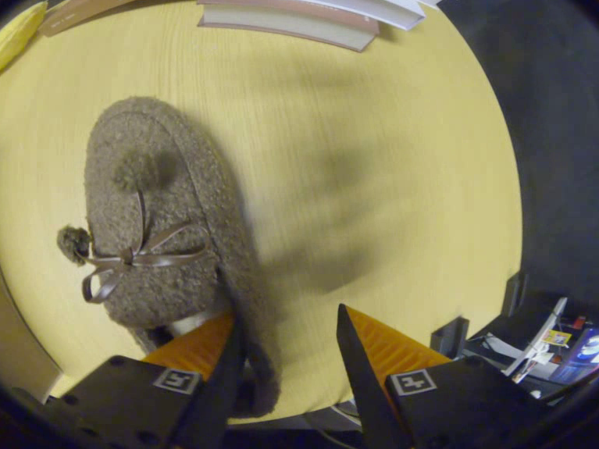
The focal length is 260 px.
How far from the camera would you say the spot at [447, 169] is in centimetres? A rough figure will do. Don't use digits. Twenty-three centimetres
Depth estimate for the spot at [284, 383], please. Use centimetres. A rough figure will do. Don't use digits. Twenty centimetres
So how far away from us is the spot at [254, 59] in this picture in centimetres? A rough figure will do. Don't use digits. Eighteen centimetres
What is the distance between the camera and the spot at [412, 40] in centimetres? A rough figure will do. Don't use digits. Twenty-two centimetres
The spot at [254, 172] vs the spot at [390, 296], which is nearer the lens? The spot at [254, 172]
how far is the spot at [254, 59] from the spot at [412, 40] in real life
Use centimetres. A rough figure will do. Don't use digits. Twenty-two centimetres
